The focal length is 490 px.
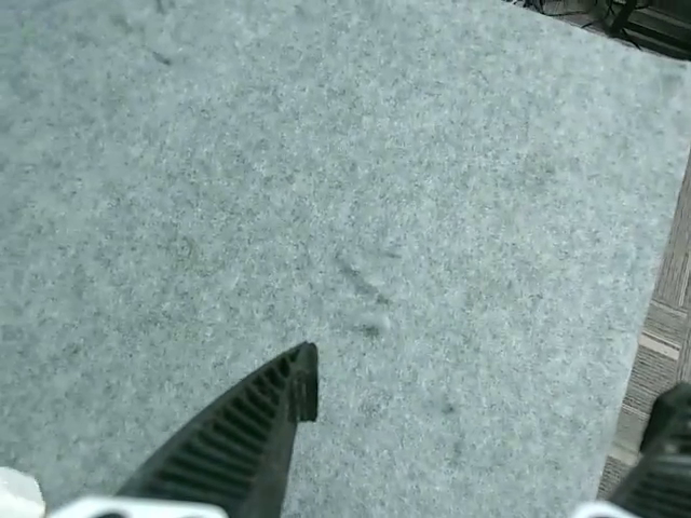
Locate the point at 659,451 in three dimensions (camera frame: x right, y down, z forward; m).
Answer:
(0.055, 0.035, 0.089)

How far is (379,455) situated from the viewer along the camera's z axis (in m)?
0.23

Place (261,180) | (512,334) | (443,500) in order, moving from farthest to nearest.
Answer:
(261,180)
(512,334)
(443,500)

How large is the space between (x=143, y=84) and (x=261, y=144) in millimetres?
86

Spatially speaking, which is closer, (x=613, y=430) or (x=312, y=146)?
(x=613, y=430)

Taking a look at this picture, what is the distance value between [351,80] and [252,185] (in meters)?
0.10

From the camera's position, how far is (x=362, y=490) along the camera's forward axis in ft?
0.75

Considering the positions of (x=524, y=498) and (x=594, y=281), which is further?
(x=594, y=281)

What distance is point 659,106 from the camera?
313 mm

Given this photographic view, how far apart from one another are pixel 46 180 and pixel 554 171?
0.29 meters

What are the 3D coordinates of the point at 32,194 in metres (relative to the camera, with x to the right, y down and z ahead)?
(-0.182, -0.036, 0.273)

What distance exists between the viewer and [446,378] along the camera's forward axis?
0.809 feet

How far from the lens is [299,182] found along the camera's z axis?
282mm

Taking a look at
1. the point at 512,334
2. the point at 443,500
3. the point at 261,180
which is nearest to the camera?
the point at 443,500

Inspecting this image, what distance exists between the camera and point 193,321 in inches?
9.87

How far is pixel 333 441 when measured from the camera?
23.4 cm

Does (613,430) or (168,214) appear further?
(168,214)

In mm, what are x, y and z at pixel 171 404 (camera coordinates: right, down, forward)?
(-91, 70, 237)

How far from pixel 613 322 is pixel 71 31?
1.227 feet

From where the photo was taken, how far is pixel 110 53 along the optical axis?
0.31 m

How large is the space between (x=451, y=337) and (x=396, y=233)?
0.06 metres

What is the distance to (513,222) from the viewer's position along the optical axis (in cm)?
27.9

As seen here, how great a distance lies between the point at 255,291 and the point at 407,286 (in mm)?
81
